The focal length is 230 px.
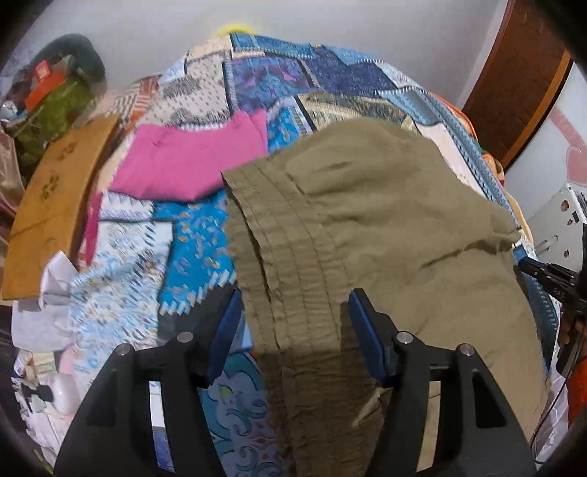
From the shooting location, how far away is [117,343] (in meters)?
0.154

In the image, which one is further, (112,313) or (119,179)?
(119,179)

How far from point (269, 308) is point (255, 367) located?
4.3cm

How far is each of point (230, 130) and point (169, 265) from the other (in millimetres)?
223

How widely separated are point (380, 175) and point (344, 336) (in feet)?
0.462

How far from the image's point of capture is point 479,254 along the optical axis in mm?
166

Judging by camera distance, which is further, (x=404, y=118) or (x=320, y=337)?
(x=404, y=118)

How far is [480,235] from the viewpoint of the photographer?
0.166 metres

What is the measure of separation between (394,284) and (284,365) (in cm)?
8.4

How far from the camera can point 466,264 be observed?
0.500ft

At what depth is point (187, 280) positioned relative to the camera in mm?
216

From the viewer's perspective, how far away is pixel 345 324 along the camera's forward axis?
111 millimetres

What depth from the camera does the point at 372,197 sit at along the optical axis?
0.171 metres

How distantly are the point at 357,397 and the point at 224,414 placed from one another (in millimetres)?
93

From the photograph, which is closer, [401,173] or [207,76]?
[401,173]

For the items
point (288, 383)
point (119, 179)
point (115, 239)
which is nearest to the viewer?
point (288, 383)

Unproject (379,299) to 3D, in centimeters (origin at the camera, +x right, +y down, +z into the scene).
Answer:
(5.1, 3.8, 12.5)

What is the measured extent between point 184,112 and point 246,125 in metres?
0.177

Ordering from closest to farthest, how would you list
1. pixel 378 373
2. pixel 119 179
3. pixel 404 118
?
pixel 378 373 < pixel 119 179 < pixel 404 118

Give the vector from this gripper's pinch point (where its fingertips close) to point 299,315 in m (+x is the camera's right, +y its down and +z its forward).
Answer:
(0.003, 0.008, -0.014)

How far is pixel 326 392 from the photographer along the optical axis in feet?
0.309

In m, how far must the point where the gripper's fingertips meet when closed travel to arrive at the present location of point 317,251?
0.029

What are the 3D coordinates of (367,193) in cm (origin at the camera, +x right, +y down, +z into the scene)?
(5.9, -3.4, 17.4)

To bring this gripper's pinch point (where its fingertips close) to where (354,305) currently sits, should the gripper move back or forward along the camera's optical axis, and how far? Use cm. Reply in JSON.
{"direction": "back", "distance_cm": 3.4}

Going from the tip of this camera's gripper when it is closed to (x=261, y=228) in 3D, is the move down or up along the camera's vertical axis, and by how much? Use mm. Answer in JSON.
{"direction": "up", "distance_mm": 40}

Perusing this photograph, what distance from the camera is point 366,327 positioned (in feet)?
0.265

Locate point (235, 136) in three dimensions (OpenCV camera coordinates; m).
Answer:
(-0.088, -0.148, 0.304)
